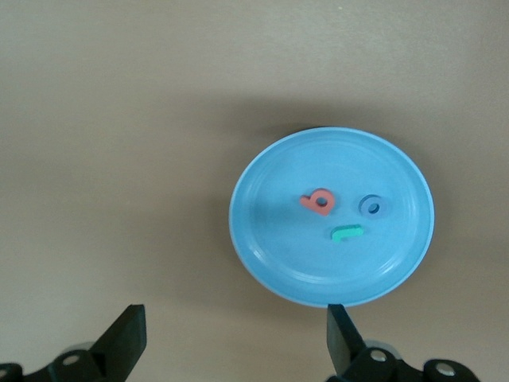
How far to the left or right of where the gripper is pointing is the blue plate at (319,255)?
About 7.8 cm right.

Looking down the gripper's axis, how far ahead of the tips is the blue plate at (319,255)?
Roughly 16.9 cm.

